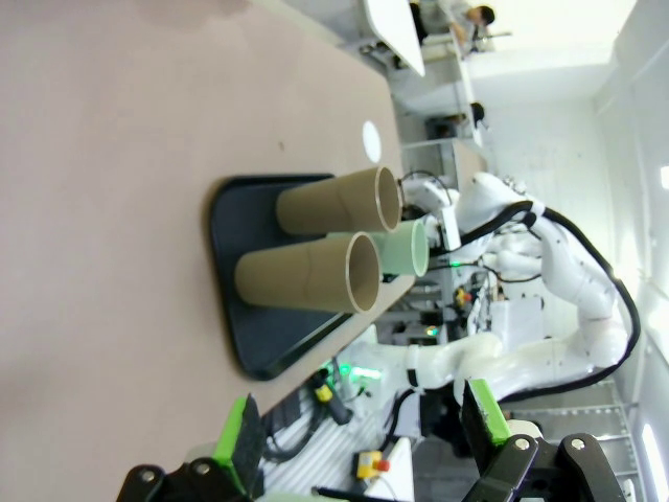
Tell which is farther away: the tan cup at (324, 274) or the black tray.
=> the black tray
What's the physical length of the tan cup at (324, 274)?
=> around 6.7 inches
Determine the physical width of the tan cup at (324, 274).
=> around 2.8 inches
